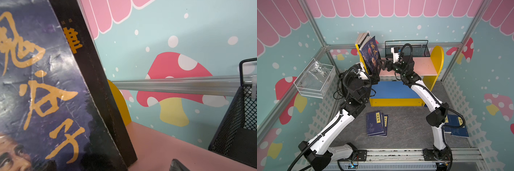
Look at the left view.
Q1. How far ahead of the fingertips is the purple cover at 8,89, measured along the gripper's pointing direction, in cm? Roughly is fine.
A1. Looks like 2 cm.

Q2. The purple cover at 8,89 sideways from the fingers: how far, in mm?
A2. It comes to 79 mm to the left.

